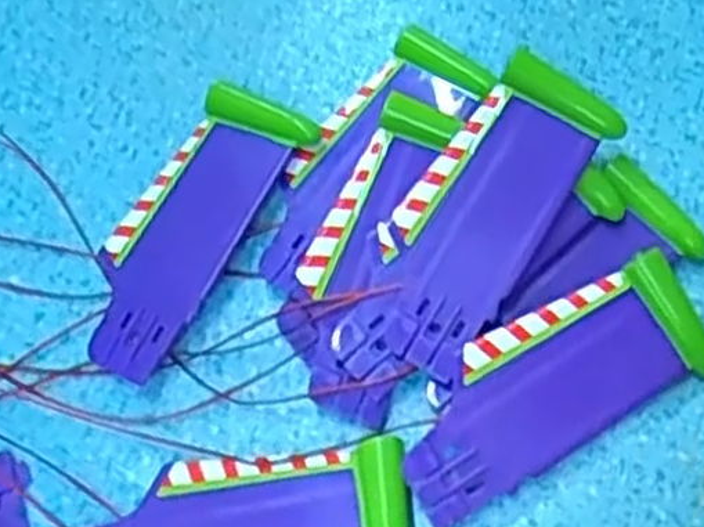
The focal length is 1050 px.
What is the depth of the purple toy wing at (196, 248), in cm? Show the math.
Edge pixels: (274, 101), (94, 364)
Actual size ≈ 9.2 cm
Size in the image = √((274 - 94)² + (364 - 101)²) = 319 px
Distance from the camera = focal length × actual size / size in the image = 1050 × 9.2 / 319 = 30.3 cm
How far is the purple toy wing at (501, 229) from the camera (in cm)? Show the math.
Edge pixels: (575, 80), (388, 346)
Actual size ≈ 9.0 cm
Size in the image = √((575 - 388)² + (346 - 80)²) = 325 px
Distance from the camera = focal length × actual size / size in the image = 1050 × 9.0 / 325 = 29.1 cm
